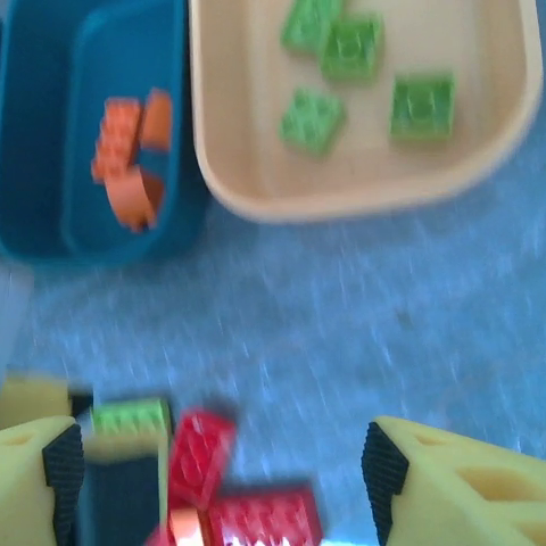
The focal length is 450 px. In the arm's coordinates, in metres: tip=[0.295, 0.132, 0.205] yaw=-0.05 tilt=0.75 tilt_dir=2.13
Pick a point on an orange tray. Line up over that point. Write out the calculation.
Orange tray: pixel (485, 40)
Spot straight below the gripper: (374, 370)
Gap right in the image ≈ 0.068 m
Gap up in the image ≈ 0.181 m
Image right, in the arm's axes = (cos(yaw), sin(yaw)) = (cos(-0.05), sin(-0.05)) = (0.999, -0.050)
Image up, in the arm's axes = (-sin(yaw), cos(yaw)) = (0.050, 0.999)
Move = gap right × image right + gap up × image up = 0.068 × (0.999, -0.050) + 0.181 × (0.050, 0.999) = (0.077, 0.177) m
Goal = tip + move = (0.295, 0.132) + (0.077, 0.177) = (0.372, 0.309) m
Length of the move = √(0.077² + 0.177²) = 0.193 m
Already lined up (within 0.02 m)? 0.193 ≥ 0.02, so no
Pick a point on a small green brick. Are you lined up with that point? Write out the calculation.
Small green brick: pixel (311, 124)
Spot straight below the gripper: (374, 370)
Gap right in the image ≈ -0.025 m
Gap up in the image ≈ 0.145 m
Image right, in the arm's axes = (cos(yaw), sin(yaw)) = (cos(-0.05), sin(-0.05)) = (0.999, -0.050)
Image up, in the arm's axes = (-sin(yaw), cos(yaw)) = (0.050, 0.999)
Move = gap right × image right + gap up × image up = -0.025 × (0.999, -0.050) + 0.145 × (0.050, 0.999) = (-0.018, 0.146) m
Goal = tip + move = (0.295, 0.132) + (-0.018, 0.146) = (0.277, 0.278) m
Length of the move = √((-0.018)² + 0.146²) = 0.147 m
Lined up (within 0.02 m)? 0.147 ≥ 0.02, so no
